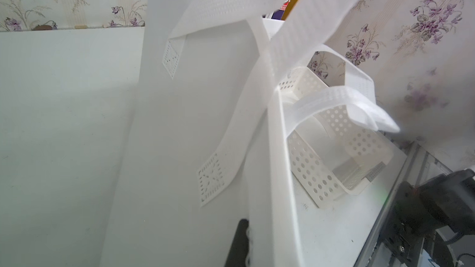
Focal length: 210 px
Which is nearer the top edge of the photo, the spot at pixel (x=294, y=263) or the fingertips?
the fingertips

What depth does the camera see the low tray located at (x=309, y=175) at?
38.4 cm

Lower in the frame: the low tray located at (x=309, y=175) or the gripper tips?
the gripper tips

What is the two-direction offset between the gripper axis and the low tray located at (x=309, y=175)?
10.5 cm to the right; 18.5 cm down

